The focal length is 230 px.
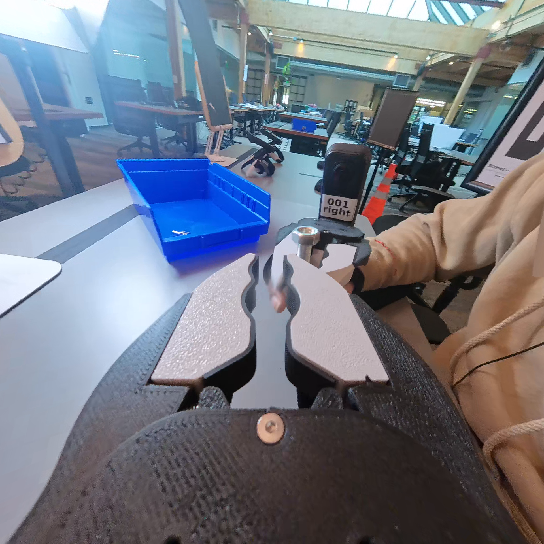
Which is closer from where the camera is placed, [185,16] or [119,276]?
[119,276]

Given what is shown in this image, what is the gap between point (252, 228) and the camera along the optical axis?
1.430 ft

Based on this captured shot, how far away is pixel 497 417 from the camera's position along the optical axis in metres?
0.213

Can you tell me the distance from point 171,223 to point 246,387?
40.1cm

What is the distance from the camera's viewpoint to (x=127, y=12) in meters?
4.194

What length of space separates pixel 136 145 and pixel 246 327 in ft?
15.190

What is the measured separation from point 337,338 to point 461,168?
5305 millimetres

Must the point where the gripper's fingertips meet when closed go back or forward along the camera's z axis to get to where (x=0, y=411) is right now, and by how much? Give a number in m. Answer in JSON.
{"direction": "forward", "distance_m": 0.053}

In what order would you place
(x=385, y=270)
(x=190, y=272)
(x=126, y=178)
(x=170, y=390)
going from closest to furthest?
(x=170, y=390)
(x=385, y=270)
(x=190, y=272)
(x=126, y=178)

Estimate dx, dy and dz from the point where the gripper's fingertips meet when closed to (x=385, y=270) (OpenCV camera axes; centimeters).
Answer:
(17.2, 0.6, 20.1)

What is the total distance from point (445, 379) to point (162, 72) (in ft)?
21.388

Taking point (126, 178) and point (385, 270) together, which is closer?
point (385, 270)

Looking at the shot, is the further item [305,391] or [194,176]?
[194,176]

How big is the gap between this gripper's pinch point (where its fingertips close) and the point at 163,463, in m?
0.112

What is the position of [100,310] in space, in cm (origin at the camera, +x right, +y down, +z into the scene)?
(-22.2, 4.9, 29.6)

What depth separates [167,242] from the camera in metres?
0.354

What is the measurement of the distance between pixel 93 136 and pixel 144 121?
87.80 inches

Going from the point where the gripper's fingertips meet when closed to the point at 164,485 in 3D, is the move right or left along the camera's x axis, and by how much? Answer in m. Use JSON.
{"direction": "left", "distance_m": 0.019}

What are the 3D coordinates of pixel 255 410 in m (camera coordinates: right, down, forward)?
(-0.004, 0.032, 0.053)

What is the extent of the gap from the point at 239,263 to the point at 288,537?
94mm

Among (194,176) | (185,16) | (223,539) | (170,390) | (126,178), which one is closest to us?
(223,539)

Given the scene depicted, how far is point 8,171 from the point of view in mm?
1496

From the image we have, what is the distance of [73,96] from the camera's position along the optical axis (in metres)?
4.197

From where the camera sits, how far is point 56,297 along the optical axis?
0.994 ft

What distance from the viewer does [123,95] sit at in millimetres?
3033

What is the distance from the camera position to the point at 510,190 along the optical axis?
302 mm

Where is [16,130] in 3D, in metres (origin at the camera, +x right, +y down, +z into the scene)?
(-0.327, -0.182, 0.292)
